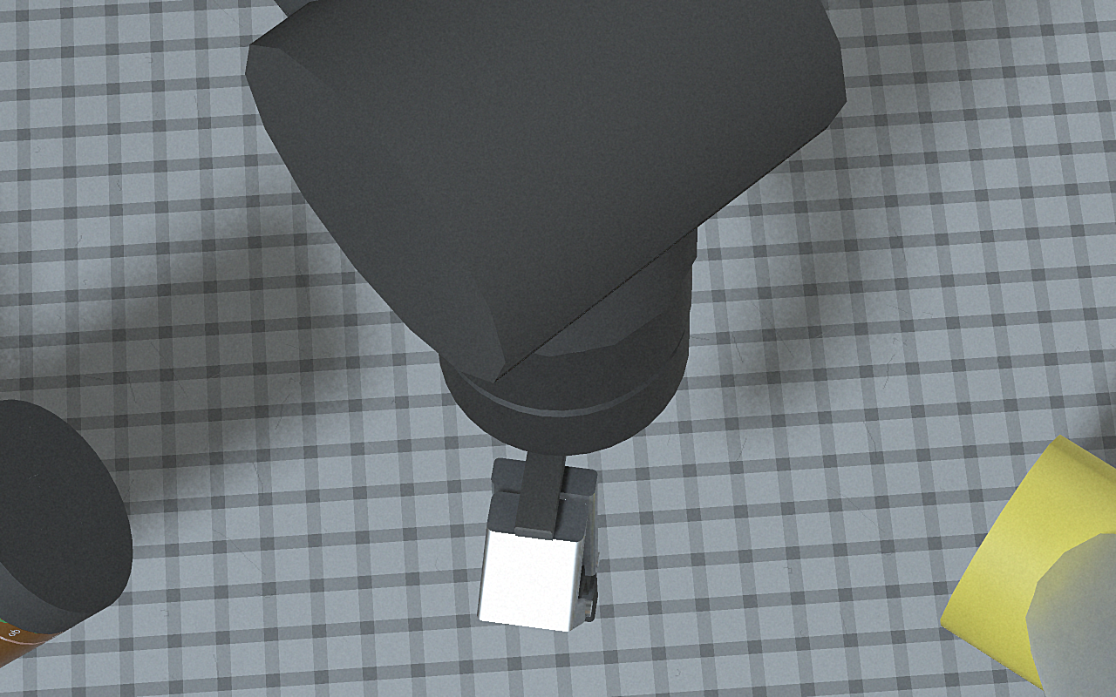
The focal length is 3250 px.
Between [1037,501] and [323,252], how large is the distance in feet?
1.003

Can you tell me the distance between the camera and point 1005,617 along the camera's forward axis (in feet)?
3.408

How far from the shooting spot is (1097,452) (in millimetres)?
1176

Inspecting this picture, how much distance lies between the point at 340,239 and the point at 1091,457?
351 millimetres

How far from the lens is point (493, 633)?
3.765 ft

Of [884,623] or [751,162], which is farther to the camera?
[884,623]

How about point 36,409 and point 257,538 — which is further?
point 257,538

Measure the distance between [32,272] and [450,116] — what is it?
0.515 meters

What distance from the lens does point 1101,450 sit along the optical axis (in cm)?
117.6

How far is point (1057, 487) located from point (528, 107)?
371mm

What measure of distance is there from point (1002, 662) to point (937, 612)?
0.089 m

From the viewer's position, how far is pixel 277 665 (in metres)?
1.143

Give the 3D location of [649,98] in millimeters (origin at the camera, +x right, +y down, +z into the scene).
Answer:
(21, -56, 730)

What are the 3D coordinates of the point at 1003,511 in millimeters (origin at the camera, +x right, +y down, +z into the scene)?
(142, 52, 1034)

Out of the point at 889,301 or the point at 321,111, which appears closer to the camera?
the point at 321,111

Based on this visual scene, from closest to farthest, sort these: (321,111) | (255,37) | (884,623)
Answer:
(321,111), (884,623), (255,37)

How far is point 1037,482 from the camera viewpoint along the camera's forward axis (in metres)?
1.038

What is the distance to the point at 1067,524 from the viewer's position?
103.3 cm

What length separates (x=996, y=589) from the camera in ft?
3.400

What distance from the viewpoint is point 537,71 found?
0.722m

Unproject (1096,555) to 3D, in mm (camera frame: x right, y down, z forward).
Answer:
(168, 65, 1012)

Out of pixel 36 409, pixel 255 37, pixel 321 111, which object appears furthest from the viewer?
pixel 255 37

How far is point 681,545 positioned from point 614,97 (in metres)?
0.454
